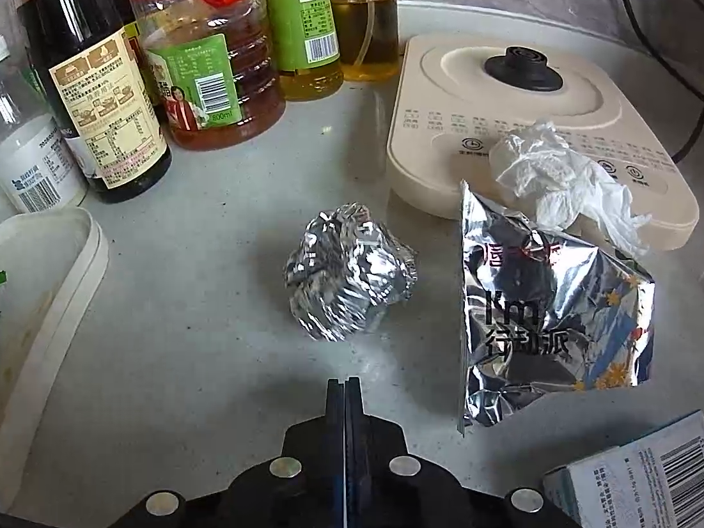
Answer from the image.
the white tissue at (554,183) / the shiny foil wrapper at (347,270) distance: 76 millimetres.
the shiny foil wrapper at (347,270) width (real): 43 millimetres.
the shiny foil wrapper at (347,270) range from camera: 121 millimetres.
